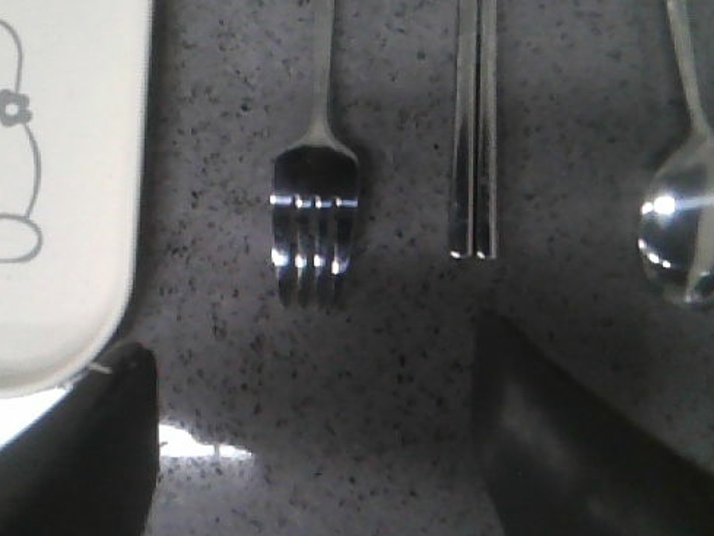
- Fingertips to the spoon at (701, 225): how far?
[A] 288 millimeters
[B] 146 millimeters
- [B] 146 millimeters
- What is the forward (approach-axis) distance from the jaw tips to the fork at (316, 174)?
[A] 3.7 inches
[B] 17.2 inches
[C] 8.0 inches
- [A] 3.7 inches
